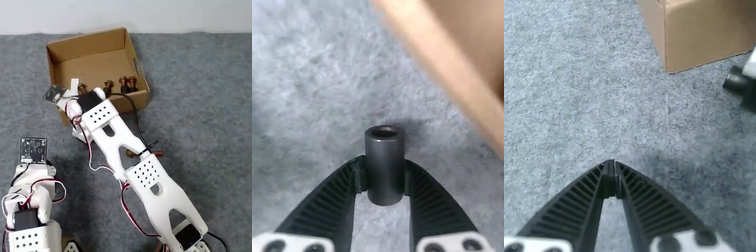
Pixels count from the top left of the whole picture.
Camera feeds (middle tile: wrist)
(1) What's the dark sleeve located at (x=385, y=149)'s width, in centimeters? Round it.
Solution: 2 centimetres
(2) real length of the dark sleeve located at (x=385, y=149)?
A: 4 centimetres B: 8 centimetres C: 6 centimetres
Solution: A: 4 centimetres
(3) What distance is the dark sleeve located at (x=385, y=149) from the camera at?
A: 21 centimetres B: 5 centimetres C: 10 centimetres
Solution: C: 10 centimetres
